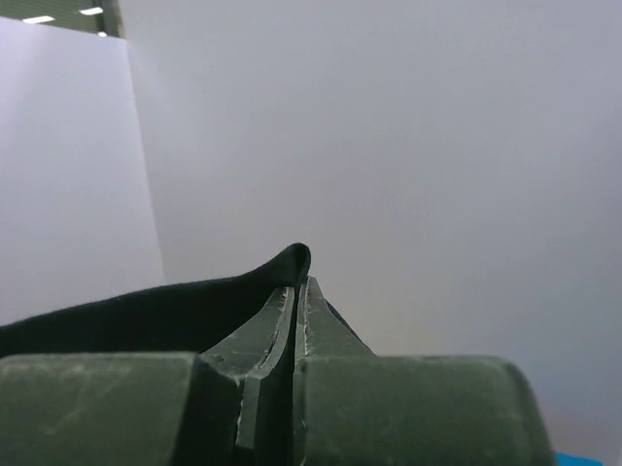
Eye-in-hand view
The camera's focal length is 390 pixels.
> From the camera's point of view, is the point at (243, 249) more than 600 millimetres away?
Yes
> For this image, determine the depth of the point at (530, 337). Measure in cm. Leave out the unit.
78.7
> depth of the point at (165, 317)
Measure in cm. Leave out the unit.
21.2
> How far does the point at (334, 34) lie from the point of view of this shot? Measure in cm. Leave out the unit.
78.2
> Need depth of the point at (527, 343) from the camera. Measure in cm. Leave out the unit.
79.4
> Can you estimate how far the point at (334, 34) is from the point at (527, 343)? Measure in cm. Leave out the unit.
75.3
